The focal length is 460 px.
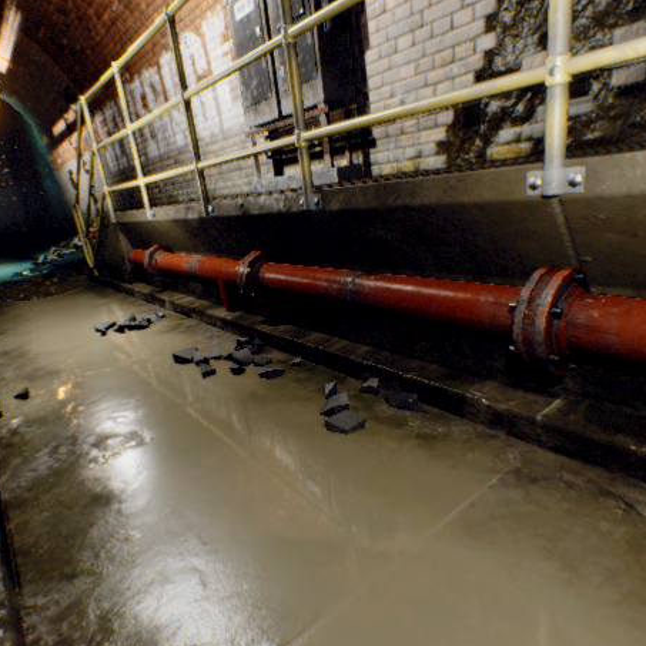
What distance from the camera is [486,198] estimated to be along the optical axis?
5.56 ft

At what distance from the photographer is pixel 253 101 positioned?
4.36 metres

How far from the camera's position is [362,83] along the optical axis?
3718 mm

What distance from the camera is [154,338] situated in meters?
3.63

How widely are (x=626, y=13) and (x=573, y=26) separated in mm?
243

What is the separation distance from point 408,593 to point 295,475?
24.8 inches

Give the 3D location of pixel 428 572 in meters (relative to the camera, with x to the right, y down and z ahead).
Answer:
(0.28, 0.68, 1.24)

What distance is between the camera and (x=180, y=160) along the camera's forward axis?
262 inches

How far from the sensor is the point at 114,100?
25.7 ft

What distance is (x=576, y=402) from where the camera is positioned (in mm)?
1746

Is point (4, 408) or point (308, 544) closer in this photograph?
point (308, 544)

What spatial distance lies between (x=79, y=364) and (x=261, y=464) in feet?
7.00

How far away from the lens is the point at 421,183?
6.19 feet

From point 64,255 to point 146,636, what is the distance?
421 inches

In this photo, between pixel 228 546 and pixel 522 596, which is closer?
pixel 522 596

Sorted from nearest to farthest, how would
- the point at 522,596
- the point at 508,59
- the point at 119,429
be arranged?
the point at 522,596, the point at 119,429, the point at 508,59

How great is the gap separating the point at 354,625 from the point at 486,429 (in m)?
1.00

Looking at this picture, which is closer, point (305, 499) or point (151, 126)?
point (305, 499)

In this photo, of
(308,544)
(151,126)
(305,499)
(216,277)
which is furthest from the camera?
(151,126)

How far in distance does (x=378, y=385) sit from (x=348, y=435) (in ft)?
1.36

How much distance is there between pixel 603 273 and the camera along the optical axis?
1.65m

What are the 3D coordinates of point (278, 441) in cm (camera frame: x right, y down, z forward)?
(-20, 51, 195)

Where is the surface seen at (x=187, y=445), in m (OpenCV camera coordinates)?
(-0.61, 0.55, 2.00)
